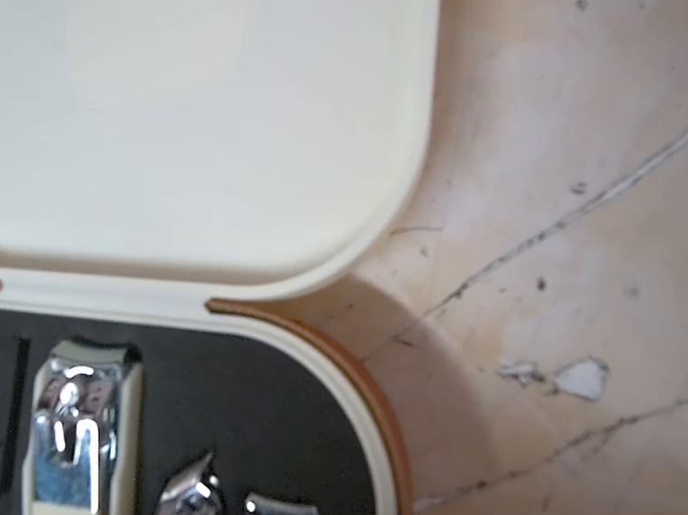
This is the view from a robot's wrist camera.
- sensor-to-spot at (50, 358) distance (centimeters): 10
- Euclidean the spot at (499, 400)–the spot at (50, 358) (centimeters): 8
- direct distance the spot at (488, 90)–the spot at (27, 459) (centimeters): 10
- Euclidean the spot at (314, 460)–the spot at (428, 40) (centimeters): 7
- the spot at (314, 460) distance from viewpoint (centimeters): 10
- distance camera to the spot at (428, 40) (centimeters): 11
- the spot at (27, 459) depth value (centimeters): 10
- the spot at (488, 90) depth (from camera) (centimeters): 11
